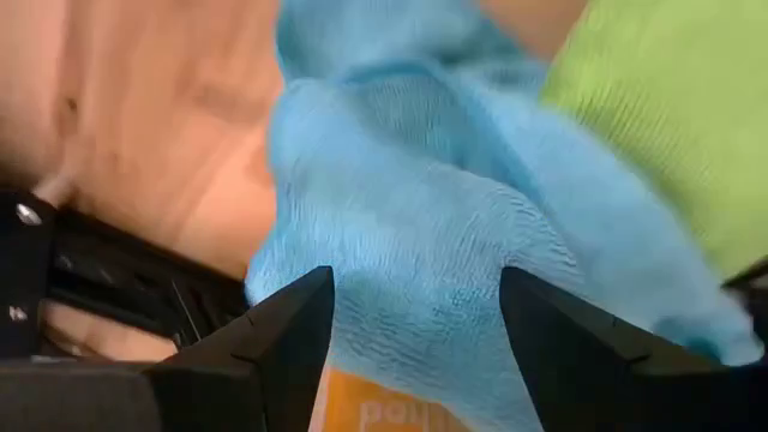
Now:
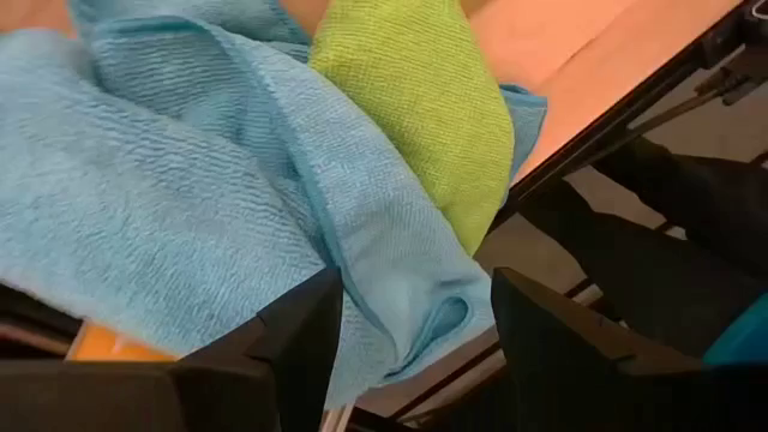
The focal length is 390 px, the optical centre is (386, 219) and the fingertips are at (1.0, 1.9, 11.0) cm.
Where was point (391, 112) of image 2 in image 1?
[658, 152]
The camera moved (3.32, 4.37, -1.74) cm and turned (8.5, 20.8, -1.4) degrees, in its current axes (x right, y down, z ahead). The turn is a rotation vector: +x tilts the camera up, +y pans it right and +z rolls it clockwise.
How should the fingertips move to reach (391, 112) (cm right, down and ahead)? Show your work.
In image 1: (658, 152)
Lens distortion: small
Corrected for the turn = (658, 152) rotated by (-8.5, -20.8, 1.4) degrees = (483, 221)
Shift in y = 221 - 112 = 109 px
Pixels from centre = 221 - 219 = 2 px
Depth = (focal length * move down - pixels from centre * move ahead) / shift = (390 * 4.37 - 2 * (-1.74)) / 109 = (1704.3 - (-3.48)) / 109 = 1707.78 / 109 = 15.7 cm
Right of the camera = (x - centre x) * depth / focal length = (391 - 386) * 15.7 / 390 = 0.2 cm
Down from the camera = (y - centre y) * depth / focal length = (112 - 219) * 15.7 / 390 = -4.3 cm
Offset = (right, down, depth) - fingertips = (0.2, -4.3, 15.7) - (1.0, 1.9, 11.0) = (-0.8, -6.2, 4.7) cm
Would the fingertips close on that exact spot? no
